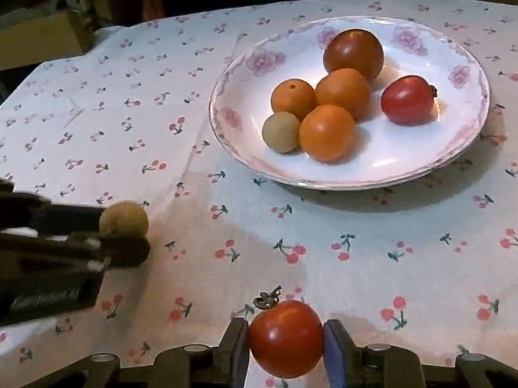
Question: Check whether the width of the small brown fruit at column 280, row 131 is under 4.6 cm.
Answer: yes

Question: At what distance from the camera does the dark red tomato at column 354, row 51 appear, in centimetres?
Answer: That's 26.9 cm.

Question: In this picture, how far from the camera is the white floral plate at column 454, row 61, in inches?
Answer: That's 10.5 in.

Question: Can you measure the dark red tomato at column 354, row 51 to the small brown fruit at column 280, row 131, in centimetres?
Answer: 7.9 cm

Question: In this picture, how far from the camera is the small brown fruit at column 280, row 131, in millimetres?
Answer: Around 255 mm.

